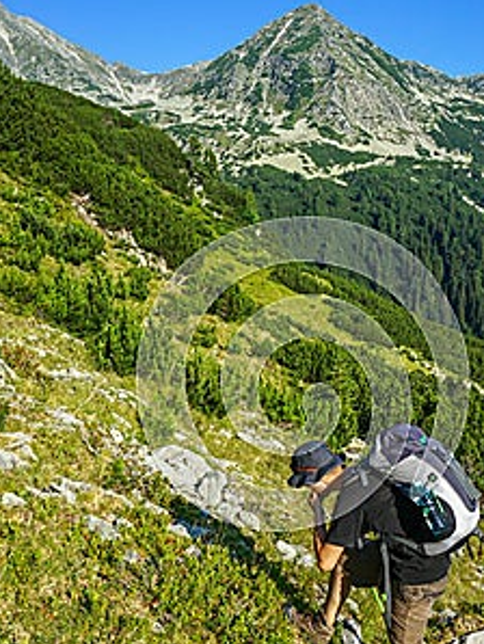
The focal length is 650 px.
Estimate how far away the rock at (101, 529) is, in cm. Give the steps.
Endpoints: (86, 524), (120, 534)
Real span ≈ 32.6 cm
Apparent span = √((120 - 86)² + (534 - 524)²) = 35 px
Depth = focal length × real span / apparent span = 650 × 32.6 / 35 = 605.4 cm
